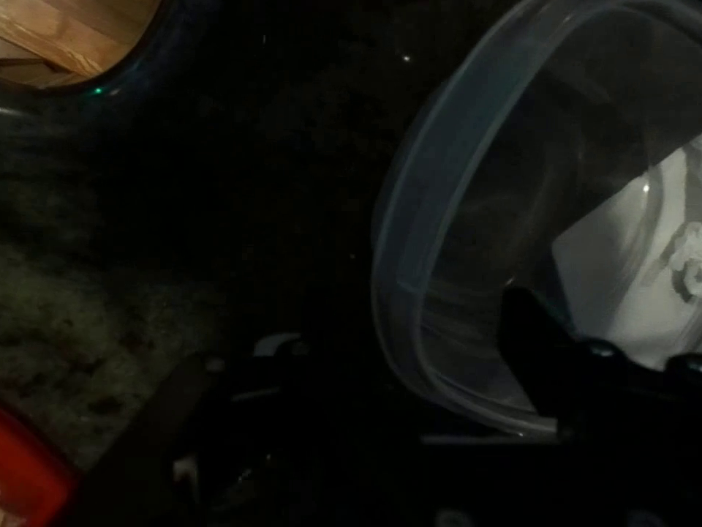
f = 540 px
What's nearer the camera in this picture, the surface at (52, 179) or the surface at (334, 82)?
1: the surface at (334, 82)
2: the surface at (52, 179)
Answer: 2
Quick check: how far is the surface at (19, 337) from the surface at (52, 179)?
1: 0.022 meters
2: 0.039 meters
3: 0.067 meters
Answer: 3
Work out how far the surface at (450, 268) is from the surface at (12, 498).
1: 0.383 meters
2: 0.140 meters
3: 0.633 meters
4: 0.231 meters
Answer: 4
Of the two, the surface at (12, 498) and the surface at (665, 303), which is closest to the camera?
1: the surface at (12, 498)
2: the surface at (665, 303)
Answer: 1
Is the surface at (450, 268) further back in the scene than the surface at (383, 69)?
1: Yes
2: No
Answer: 1
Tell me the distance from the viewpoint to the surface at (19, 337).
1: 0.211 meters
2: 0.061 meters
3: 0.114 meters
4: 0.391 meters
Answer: 1
